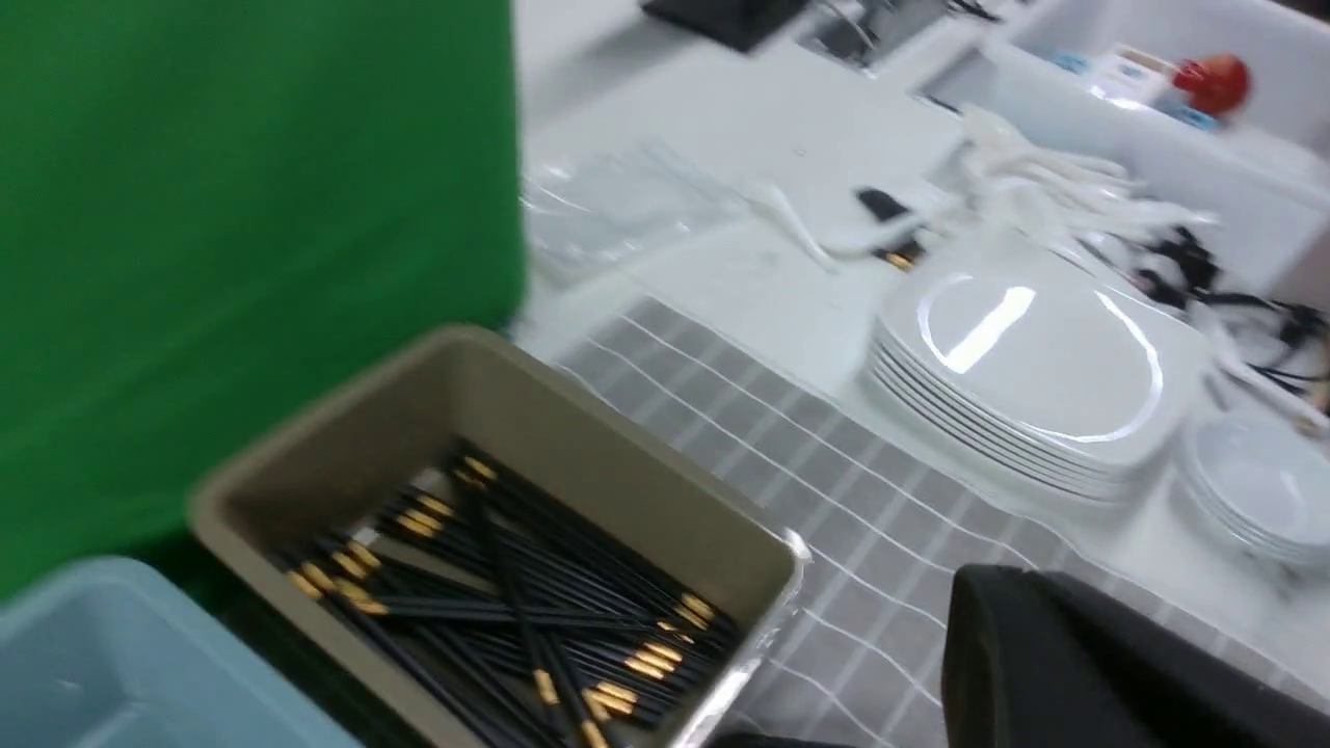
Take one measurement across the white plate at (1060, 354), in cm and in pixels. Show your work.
True size ≈ 22.9 cm
Edges: (915, 274), (1180, 420)
Size in pixels = √((1180 − 915)² + (420 − 274)²) = 303 px
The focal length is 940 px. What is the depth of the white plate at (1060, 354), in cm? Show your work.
Depth = focal length × true size / size in pixels = 940 × 22.9 / 303 = 71.0 cm
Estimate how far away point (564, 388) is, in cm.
61.8
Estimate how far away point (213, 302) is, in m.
0.479
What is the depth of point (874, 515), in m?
0.695
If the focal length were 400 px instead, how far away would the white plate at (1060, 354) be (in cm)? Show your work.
Depth = focal length × true size / size in pixels = 400 × 22.9 / 303 = 30.2 cm
